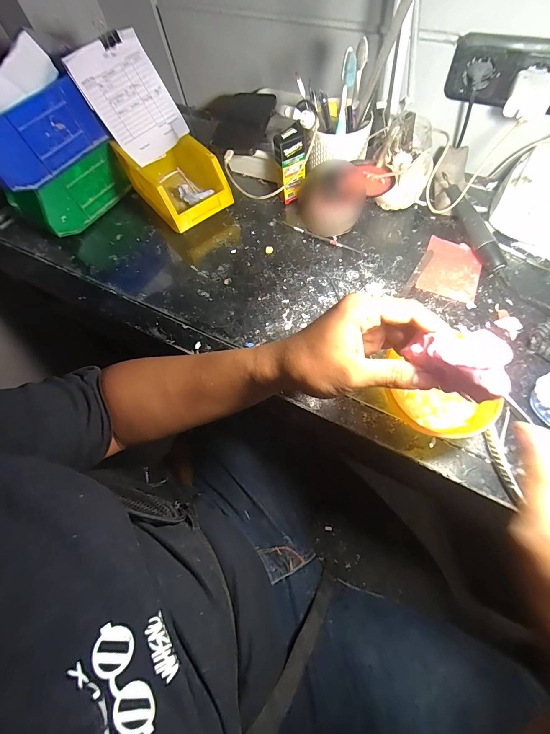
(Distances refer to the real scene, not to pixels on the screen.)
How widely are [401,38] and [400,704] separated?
2.613ft

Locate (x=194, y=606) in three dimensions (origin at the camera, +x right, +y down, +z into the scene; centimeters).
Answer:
(-7.1, 21.1, 32.5)

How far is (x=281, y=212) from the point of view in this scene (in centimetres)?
49.7

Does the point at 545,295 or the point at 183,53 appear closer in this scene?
the point at 545,295

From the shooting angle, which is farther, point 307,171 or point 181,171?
point 181,171

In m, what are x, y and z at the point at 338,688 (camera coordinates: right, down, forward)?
(0.077, 0.373, 0.427)

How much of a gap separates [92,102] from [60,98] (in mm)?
40

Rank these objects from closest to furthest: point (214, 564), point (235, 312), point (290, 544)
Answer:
point (214, 564) < point (235, 312) < point (290, 544)

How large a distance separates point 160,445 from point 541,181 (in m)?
0.64

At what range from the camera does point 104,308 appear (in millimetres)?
453

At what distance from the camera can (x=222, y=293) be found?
0.45 m

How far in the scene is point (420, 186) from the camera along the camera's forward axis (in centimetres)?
43.8

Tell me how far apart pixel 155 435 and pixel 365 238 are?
0.39m

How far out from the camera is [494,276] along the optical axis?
0.41 metres

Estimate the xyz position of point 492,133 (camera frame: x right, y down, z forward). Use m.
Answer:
(0.349, -0.377, 0.461)

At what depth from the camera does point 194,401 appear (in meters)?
0.33

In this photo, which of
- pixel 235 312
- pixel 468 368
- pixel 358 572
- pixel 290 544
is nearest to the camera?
pixel 468 368

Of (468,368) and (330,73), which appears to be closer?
(468,368)

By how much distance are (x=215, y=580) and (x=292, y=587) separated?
16.1 cm

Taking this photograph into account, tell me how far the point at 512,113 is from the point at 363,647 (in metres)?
0.72

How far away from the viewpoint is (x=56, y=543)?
249mm

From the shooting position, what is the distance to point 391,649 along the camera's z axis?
0.46 m

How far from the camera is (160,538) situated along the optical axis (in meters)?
0.36
